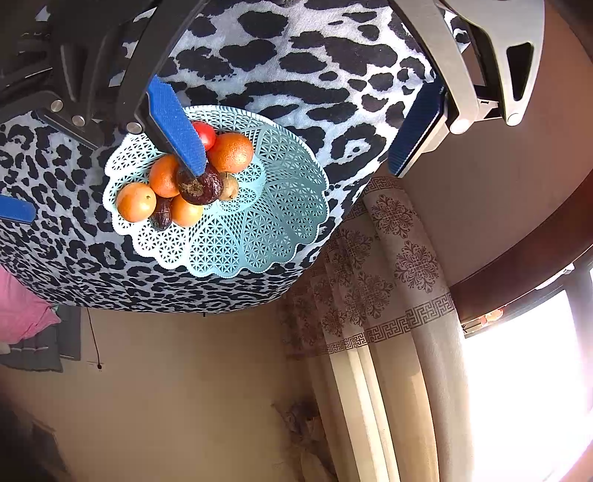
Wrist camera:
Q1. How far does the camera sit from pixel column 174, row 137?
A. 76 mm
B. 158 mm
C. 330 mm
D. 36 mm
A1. A

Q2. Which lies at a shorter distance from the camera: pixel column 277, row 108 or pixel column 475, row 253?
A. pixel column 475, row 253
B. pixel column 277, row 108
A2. B

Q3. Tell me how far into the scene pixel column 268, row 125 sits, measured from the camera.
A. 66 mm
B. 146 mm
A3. B

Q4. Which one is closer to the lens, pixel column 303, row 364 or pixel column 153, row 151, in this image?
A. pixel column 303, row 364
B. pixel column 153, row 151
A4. B

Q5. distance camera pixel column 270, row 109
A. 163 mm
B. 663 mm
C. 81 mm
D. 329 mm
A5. A

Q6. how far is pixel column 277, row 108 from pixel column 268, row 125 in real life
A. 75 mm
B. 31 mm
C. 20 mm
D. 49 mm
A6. B

